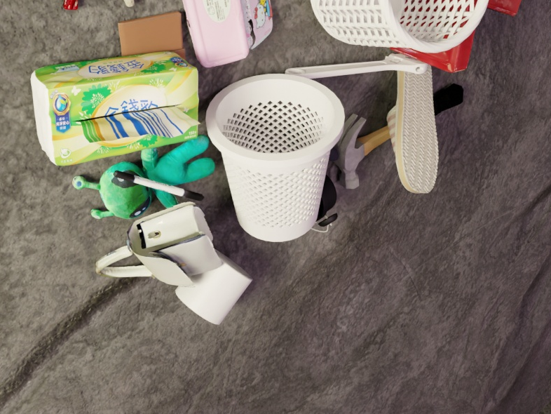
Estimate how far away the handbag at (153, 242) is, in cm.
94.2
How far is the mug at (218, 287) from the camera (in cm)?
104.8
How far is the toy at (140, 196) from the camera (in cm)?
90.3
